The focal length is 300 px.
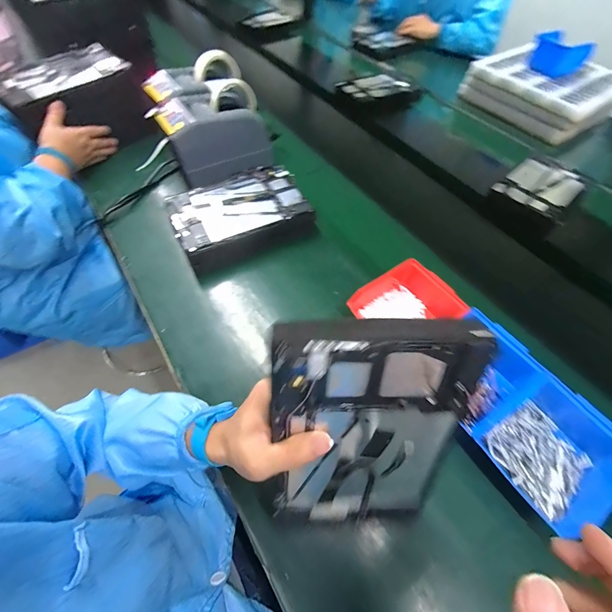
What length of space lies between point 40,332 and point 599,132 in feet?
5.594

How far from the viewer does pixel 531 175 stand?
0.707 metres

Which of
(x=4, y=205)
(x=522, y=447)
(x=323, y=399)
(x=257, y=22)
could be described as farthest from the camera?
(x=257, y=22)

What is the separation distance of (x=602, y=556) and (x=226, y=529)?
1.450 ft

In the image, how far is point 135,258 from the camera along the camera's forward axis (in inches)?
22.22

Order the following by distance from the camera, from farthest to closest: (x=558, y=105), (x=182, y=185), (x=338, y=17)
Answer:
1. (x=338, y=17)
2. (x=558, y=105)
3. (x=182, y=185)

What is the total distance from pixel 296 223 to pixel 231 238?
124 millimetres

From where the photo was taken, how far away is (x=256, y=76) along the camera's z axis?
4.625ft

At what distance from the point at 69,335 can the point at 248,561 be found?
2.269ft

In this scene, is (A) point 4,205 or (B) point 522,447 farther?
(A) point 4,205

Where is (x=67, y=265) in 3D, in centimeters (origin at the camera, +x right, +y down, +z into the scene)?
(-53.9, -9.0, 67.8)

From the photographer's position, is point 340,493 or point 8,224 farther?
point 8,224

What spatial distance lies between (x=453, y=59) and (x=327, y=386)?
1477mm

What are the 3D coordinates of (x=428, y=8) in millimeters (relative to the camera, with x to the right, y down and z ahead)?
(479, -1168, 1177)

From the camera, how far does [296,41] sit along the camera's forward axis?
1.306 meters

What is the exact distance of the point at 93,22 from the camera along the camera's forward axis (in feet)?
3.217

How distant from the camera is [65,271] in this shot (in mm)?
677

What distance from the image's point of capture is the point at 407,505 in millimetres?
295

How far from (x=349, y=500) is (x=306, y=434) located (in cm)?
11.8

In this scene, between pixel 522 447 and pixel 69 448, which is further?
pixel 522 447

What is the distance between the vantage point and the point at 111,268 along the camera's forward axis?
0.731 metres

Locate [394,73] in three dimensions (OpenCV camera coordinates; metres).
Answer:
(0.320, -0.840, 1.084)

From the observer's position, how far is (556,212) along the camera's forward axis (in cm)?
63.5
